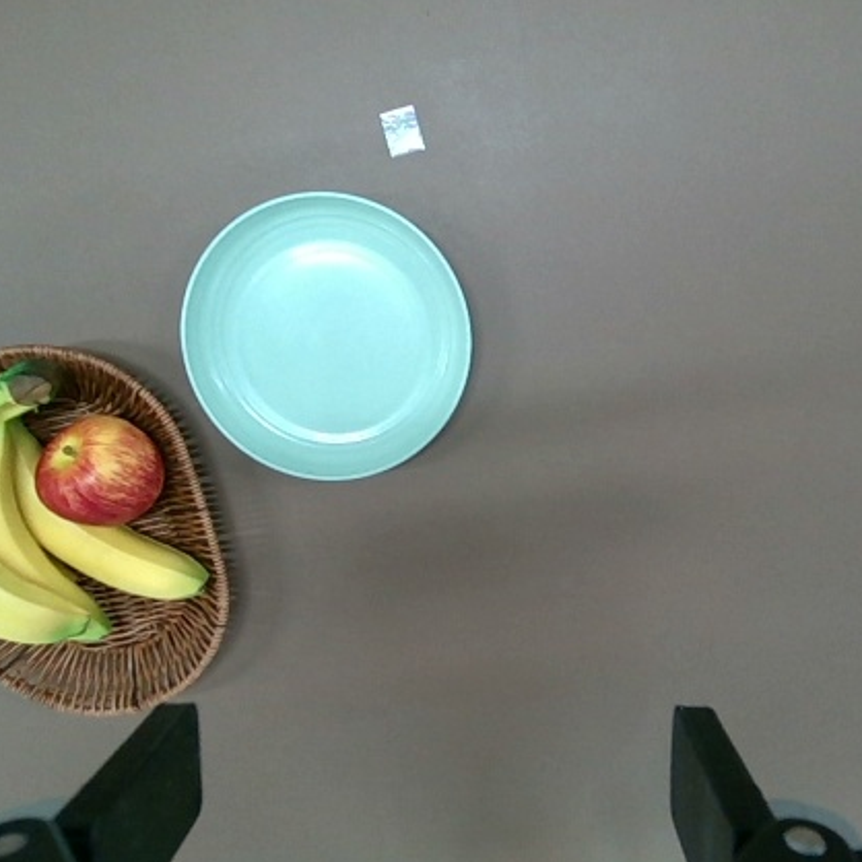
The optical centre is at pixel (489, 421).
(1) In centimeters, how far is the apple from the fingertips along x, y and z, given camera axes x right, y down, z forward? Positive values mean it lies in that axis's positive direction from the fingertips.
Solution: -24.0, -2.7, 34.8
